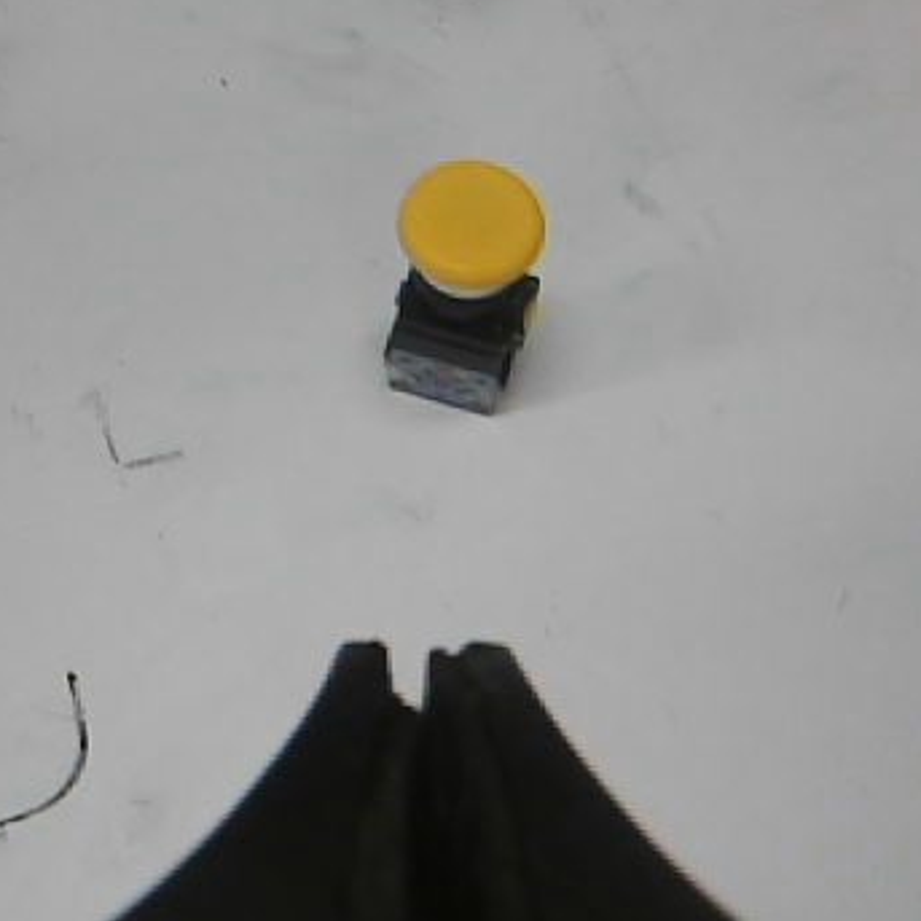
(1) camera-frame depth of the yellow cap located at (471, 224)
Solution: Relative to the camera, the yellow cap located at (471, 224) sits at a depth of 335 mm.
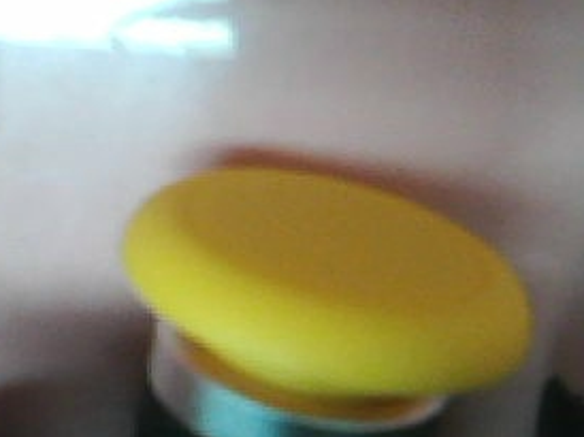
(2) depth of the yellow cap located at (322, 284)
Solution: Relative to the camera, the yellow cap located at (322, 284) sits at a depth of 86 mm.
